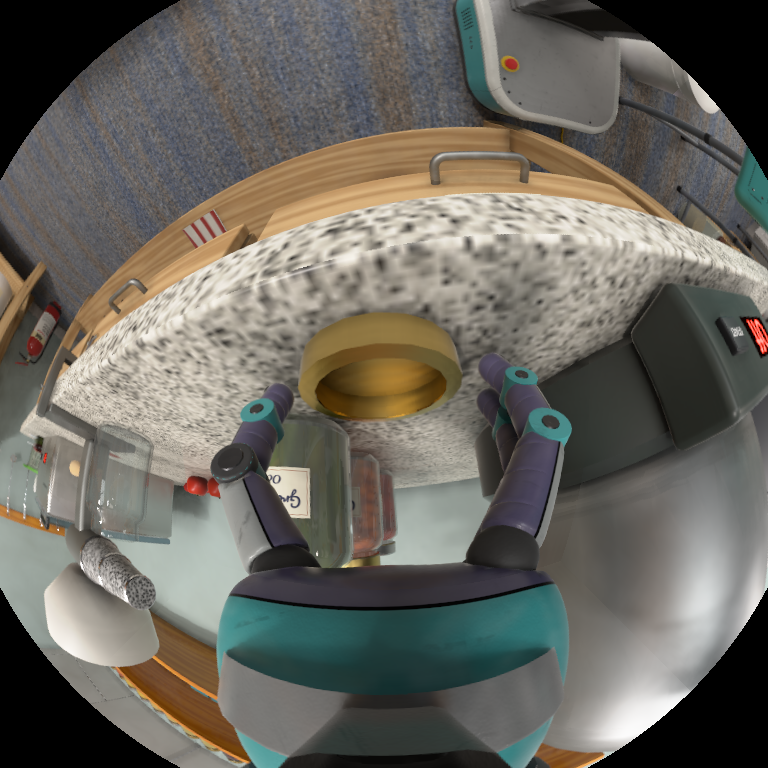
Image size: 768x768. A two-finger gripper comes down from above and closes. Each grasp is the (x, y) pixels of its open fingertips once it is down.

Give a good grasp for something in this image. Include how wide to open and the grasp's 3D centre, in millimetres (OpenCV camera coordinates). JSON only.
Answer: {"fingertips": [[284, 378], [472, 365]], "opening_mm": 90, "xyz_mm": [-2, -6, 120]}

